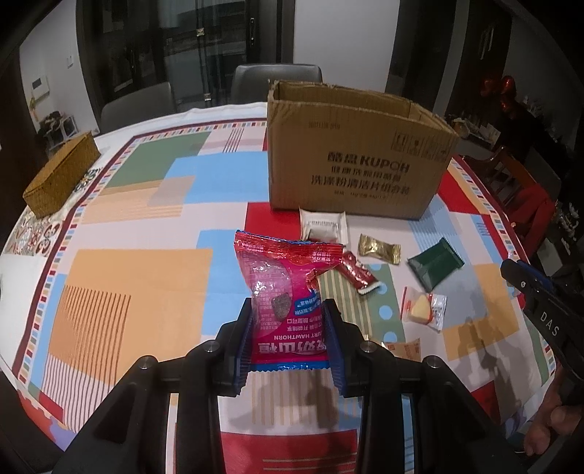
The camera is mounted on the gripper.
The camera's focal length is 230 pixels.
nearer to lens (the spot at (464, 360) / the spot at (100, 305)) = the spot at (464, 360)
the spot at (463, 259) camera range = 26.9 cm
camera-nearest of the spot at (389, 162) and the spot at (234, 365) = the spot at (234, 365)
the spot at (278, 408) depth (from camera) = 16.7 cm
distance from camera to the spot at (260, 168) = 37.0 cm
distance the spot at (464, 360) to the spot at (234, 365) = 27.6 cm
est. distance the spot at (389, 162) to the spot at (463, 259) = 19.6 cm
line length the spot at (278, 408) to the spot at (100, 305) = 25.3 cm
